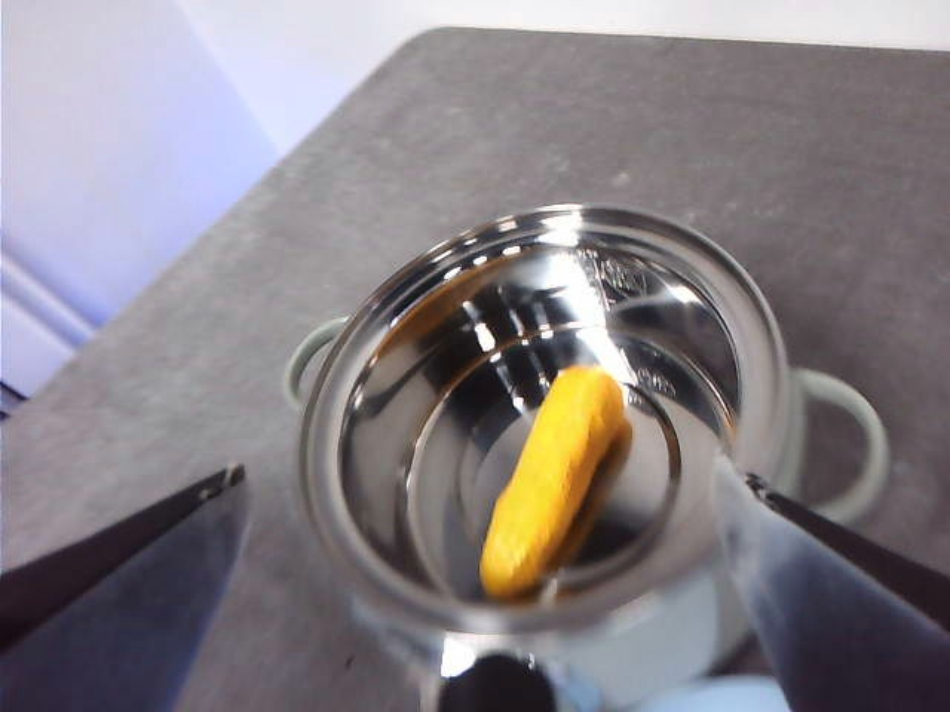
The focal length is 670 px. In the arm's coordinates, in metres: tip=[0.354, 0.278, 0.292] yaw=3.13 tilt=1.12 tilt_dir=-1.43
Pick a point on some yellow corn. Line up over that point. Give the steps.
Yellow corn: pixel (558, 475)
Going straight down, the gripper lands: below the image
Error right in the image ≈ -0.016 m
Error up in the image ≈ 0.114 m
Image right, in the arm's axes = (cos(yaw), sin(yaw)) = (cos(3.13), sin(3.13)) = (-1.000, 0.012)
Image up, in the arm's axes = (-sin(yaw), cos(yaw)) = (-0.012, -1.000)
Move = error right × image right + error up × image up = -0.016 × (-1.000, 0.012) + 0.114 × (-0.012, -1.000) = (0.015, -0.114) m
New position = tip + move = (0.354, 0.278) + (0.015, -0.114) = (0.369, 0.164) m
Length of the move = √(0.015² + (-0.114)²) = 0.115 m
Lined up before the move (within 0.02 m)? 0.115 ≥ 0.02, so no
